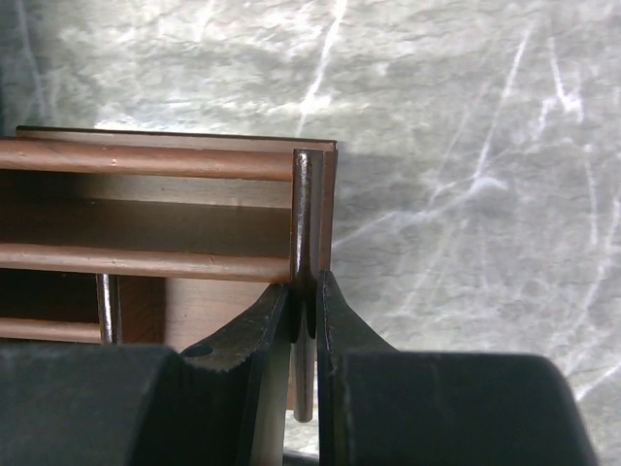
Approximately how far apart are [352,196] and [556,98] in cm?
14.0

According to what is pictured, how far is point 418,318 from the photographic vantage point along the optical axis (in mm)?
267

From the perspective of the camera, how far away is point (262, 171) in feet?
0.439

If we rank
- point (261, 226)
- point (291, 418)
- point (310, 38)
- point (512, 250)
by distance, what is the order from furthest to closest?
point (512, 250) > point (310, 38) > point (261, 226) > point (291, 418)

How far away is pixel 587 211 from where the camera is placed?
24.8 cm

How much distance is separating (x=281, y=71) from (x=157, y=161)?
0.432 feet

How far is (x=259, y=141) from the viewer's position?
0.795ft

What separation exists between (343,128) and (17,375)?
0.747 ft

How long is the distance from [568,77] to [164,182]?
25.7 centimetres

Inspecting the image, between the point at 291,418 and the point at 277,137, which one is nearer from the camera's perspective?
the point at 291,418

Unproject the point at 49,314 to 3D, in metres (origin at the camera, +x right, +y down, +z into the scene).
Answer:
(-0.122, 0.038, 0.171)

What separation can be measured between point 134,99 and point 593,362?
1.189 feet

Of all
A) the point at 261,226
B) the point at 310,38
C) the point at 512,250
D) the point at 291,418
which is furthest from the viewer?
the point at 512,250

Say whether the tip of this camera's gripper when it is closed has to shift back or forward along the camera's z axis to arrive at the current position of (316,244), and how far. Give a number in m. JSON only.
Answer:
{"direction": "back", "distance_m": 0.018}

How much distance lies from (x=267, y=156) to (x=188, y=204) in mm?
115

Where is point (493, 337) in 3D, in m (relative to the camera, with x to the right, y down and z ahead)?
(0.124, 0.075, 0.268)

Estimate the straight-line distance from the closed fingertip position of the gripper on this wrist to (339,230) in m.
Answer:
0.110

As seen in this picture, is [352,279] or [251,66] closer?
[251,66]

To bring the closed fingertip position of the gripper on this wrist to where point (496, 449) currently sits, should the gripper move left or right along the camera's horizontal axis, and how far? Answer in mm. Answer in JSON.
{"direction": "right", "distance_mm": 18}

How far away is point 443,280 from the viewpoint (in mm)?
260

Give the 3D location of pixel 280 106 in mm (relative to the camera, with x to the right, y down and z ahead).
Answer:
(-23, -79, 241)

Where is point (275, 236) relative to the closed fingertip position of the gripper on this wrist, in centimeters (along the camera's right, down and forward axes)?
(-1.3, -1.6, 1.8)

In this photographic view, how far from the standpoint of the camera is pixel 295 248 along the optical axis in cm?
13.0

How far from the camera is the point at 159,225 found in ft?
0.573

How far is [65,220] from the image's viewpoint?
0.573 ft

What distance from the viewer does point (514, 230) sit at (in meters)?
0.252

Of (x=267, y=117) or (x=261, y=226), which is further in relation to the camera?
(x=267, y=117)
